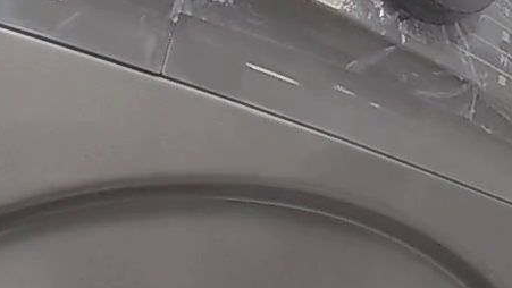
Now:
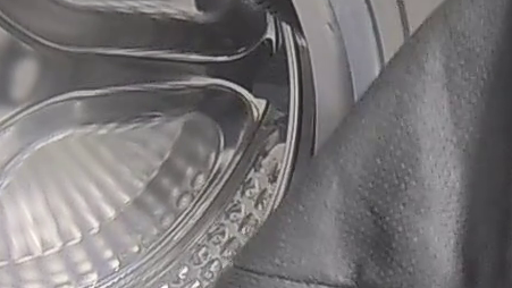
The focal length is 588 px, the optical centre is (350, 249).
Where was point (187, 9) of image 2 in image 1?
out of view
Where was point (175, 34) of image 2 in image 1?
out of view
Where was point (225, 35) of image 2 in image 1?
out of view
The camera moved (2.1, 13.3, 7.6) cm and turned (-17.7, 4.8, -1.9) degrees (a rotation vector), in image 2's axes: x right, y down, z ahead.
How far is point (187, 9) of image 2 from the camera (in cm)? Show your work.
In image 1: out of view, so can't triangulate
Depth by eye ≈ 49.6 cm
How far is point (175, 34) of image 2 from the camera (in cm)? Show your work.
In image 1: out of view, so can't triangulate
Depth by eye ≈ 49.6 cm
